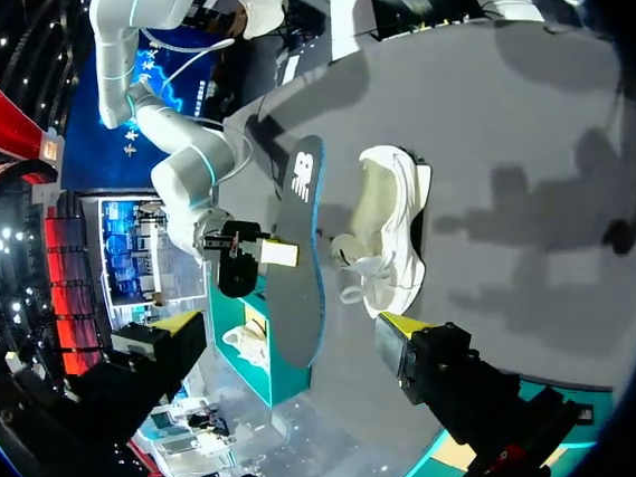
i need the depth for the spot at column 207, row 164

386 mm

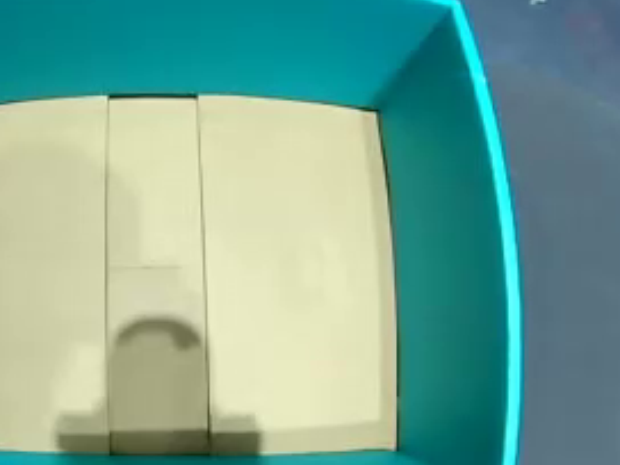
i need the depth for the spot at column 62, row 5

230 mm

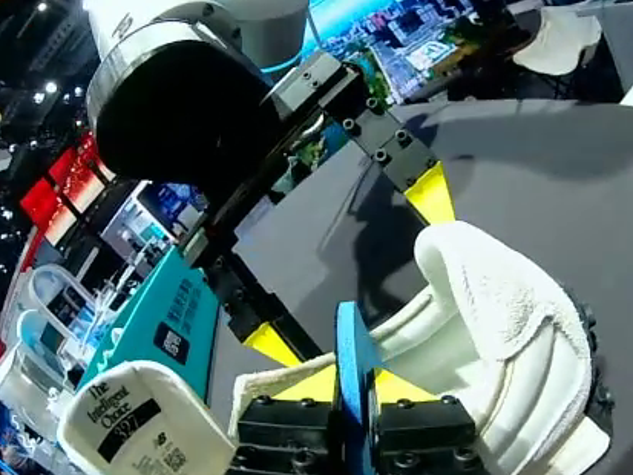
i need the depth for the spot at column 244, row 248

806 mm

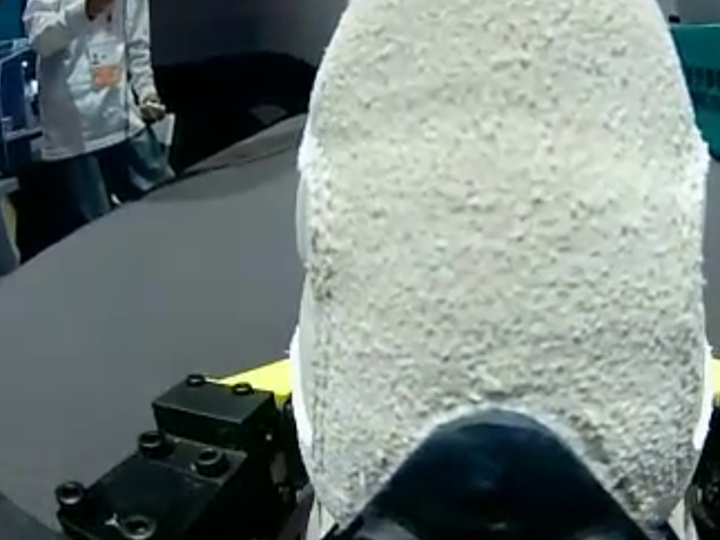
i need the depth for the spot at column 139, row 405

171 mm

